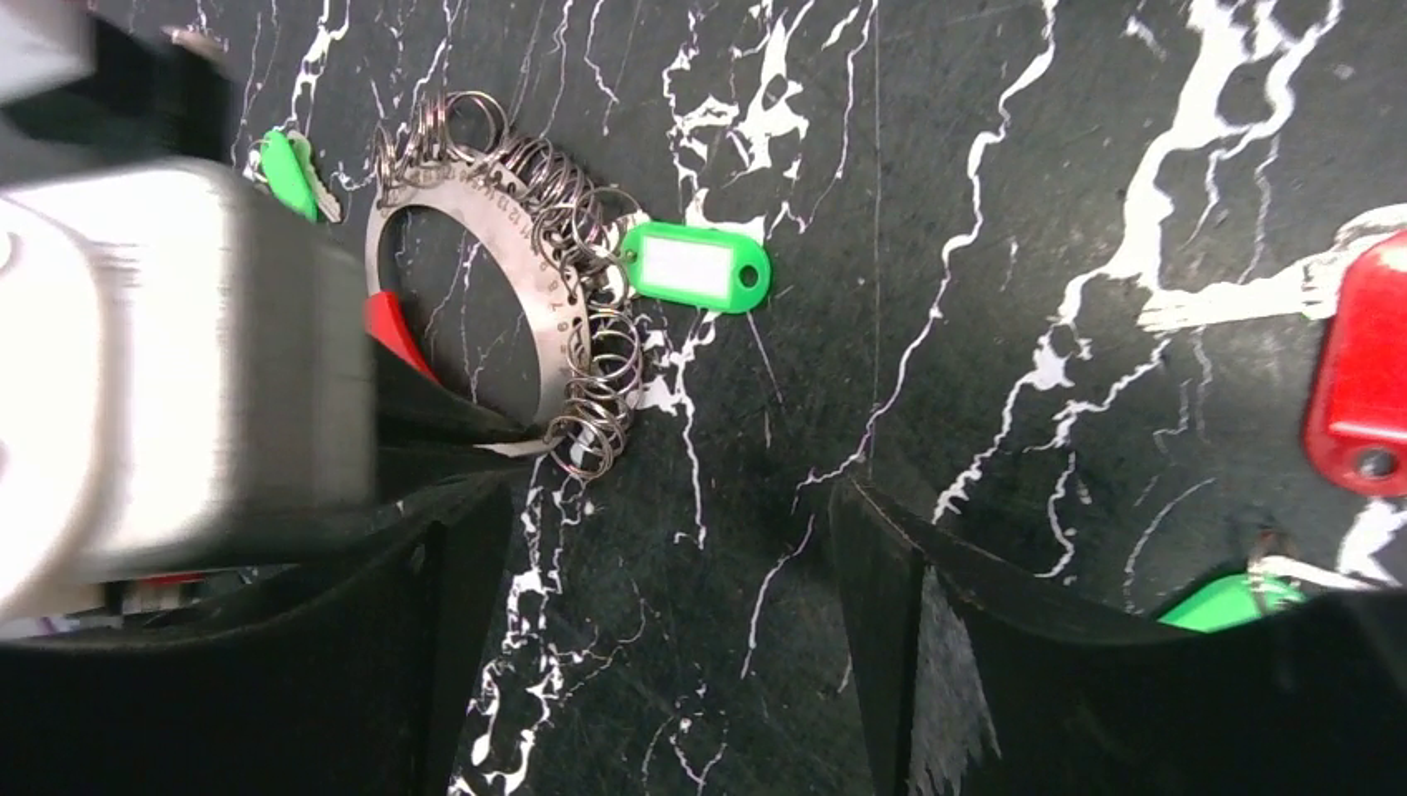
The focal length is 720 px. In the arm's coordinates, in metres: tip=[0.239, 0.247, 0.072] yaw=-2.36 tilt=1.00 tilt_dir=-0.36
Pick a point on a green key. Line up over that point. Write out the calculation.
Green key: at (696, 266)
Where the gripper would land: (666, 490)
Offset right in the picture ~ -0.021 m, ignoring height (the point only appears right of the landing spot because of the viewpoint)
Offset up in the picture ~ 0.056 m
Picture right, in the arm's axes = (cos(yaw), sin(yaw)) = (cos(-2.36), sin(-2.36)) = (-0.710, -0.704)
Picture up, in the arm's axes = (-sin(yaw), cos(yaw)) = (0.704, -0.710)
Move = offset right * picture right + offset up * picture up = -0.021 * (-0.710, -0.704) + 0.056 * (0.704, -0.710) = (0.054, -0.025) m
Goal = tip + move = (0.239, 0.247) + (0.054, -0.025) = (0.293, 0.222) m
Length of the move = sqrt(0.054**2 + (-0.025)**2) = 0.060 m
Lined up already (within 0.02 m)? 0.060 >= 0.02, so no
